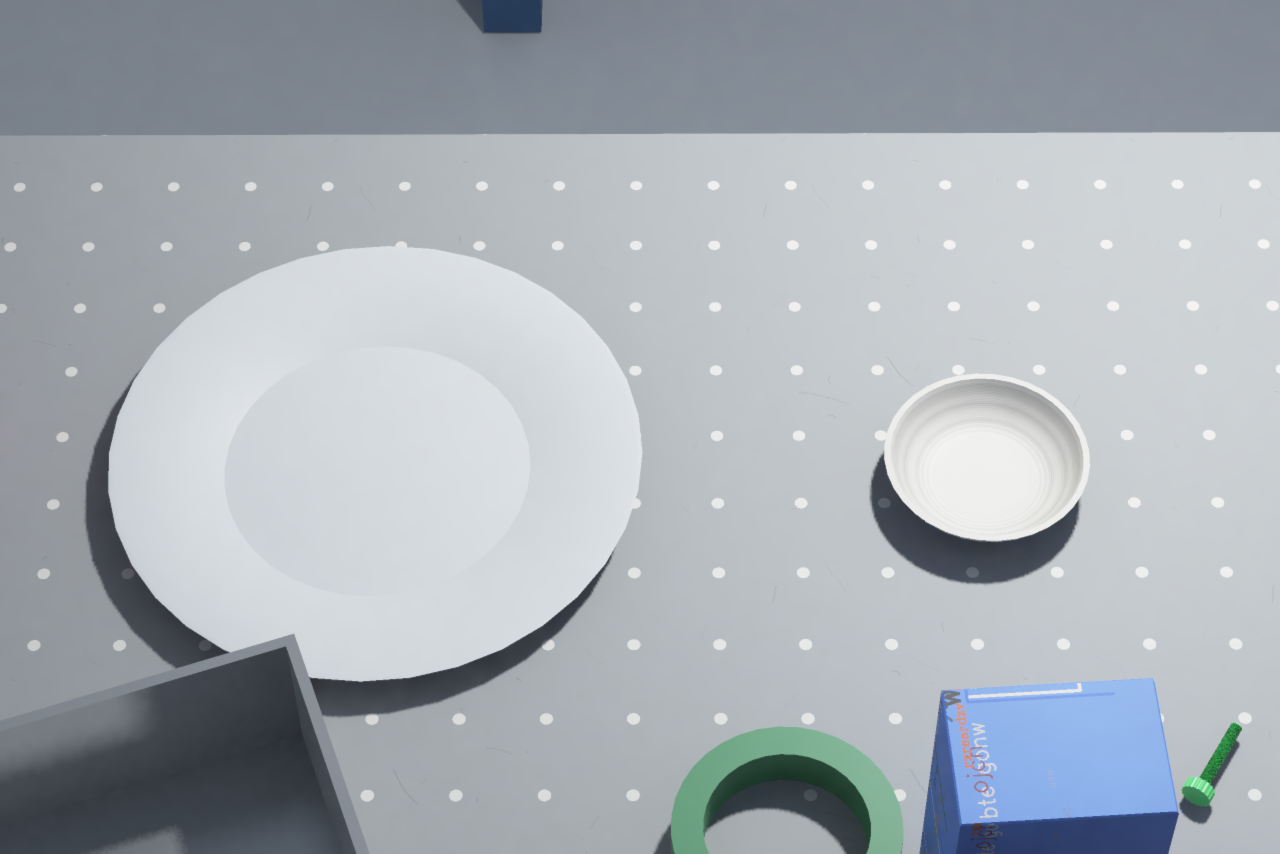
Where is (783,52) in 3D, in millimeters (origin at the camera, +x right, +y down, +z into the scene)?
(129, -337, 2845)

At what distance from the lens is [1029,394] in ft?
5.168

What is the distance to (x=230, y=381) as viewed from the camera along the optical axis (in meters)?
1.597

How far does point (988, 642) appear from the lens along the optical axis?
1513 mm

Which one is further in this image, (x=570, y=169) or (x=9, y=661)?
(x=570, y=169)

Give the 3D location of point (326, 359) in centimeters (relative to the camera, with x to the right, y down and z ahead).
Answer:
(-16.0, -3.4, 161.1)

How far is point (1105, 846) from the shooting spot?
131.2 centimetres

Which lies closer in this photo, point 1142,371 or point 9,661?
point 9,661

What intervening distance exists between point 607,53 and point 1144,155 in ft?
3.957

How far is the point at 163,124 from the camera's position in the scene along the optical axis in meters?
2.800

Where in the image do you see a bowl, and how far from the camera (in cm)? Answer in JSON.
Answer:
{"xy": [987, 457], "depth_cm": 157.2}

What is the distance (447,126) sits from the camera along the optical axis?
2.796 m

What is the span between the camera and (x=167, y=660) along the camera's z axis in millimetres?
1511

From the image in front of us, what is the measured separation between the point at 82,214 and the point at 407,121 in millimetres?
1140

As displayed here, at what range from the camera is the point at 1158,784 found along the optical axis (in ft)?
4.266

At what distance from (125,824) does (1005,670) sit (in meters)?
0.419

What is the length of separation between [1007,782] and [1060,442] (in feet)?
1.000
